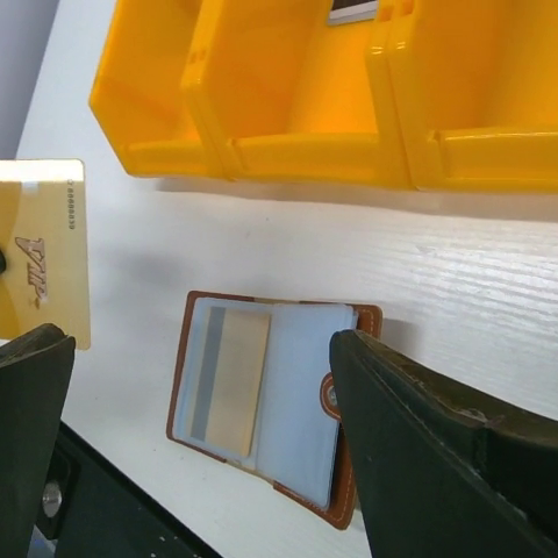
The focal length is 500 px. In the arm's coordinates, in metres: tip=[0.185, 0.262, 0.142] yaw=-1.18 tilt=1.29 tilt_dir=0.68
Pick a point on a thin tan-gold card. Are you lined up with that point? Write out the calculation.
Thin tan-gold card: at (35, 188)
Spot straight below the gripper: (406, 373)
Offset right in the image ≈ -0.094 m
Offset up in the image ≈ 0.079 m
Image right, in the arm's axes = (cos(yaw), sin(yaw)) = (cos(-1.18), sin(-1.18)) = (0.381, -0.925)
Image up, in the arm's axes = (-sin(yaw), cos(yaw)) = (0.925, 0.381)
Move = offset right × image right + offset up × image up = -0.094 × (0.381, -0.925) + 0.079 × (0.925, 0.381) = (0.037, 0.117) m
New position = tip + move = (0.185, 0.262) + (0.037, 0.117) = (0.222, 0.379) m
Length of the move = √(0.037² + 0.117²) = 0.123 m
Lined up (within 0.02 m)? 0.123 ≥ 0.02, so no
